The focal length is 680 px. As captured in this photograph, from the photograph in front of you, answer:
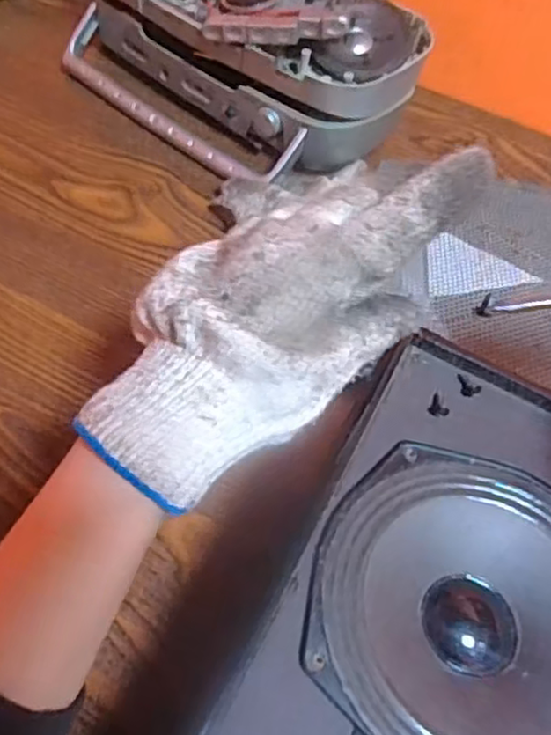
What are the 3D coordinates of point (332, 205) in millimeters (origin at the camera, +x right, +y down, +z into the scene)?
(21, -62, 264)

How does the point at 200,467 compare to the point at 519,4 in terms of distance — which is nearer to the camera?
the point at 200,467

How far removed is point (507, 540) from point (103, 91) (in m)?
0.435

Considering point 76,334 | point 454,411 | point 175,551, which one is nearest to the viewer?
point 454,411

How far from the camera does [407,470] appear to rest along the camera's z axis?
0.993 ft

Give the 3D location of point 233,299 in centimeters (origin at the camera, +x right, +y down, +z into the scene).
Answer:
(-1.6, -2.5, 24.9)

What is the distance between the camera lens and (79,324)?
16.45 inches

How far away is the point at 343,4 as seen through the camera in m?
0.461

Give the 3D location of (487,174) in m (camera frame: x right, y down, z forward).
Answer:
(0.079, -0.073, 0.268)

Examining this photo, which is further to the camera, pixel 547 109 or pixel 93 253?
pixel 547 109

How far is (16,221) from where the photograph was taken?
45.6 centimetres

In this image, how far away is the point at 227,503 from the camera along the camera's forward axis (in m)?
0.366

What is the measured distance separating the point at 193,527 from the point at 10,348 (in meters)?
0.158

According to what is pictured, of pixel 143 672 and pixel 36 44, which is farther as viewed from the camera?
pixel 36 44

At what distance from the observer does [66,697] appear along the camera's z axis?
24.6cm

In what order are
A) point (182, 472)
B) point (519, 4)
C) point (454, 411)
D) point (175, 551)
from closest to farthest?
point (182, 472)
point (454, 411)
point (175, 551)
point (519, 4)

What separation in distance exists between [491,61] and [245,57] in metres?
0.233

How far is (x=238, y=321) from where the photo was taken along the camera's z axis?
0.795 ft

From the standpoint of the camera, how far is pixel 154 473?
23.3 centimetres

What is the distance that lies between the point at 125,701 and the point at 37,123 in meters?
0.414

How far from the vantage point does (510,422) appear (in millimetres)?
323

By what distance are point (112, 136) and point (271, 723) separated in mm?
429

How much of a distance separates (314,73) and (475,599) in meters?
0.350
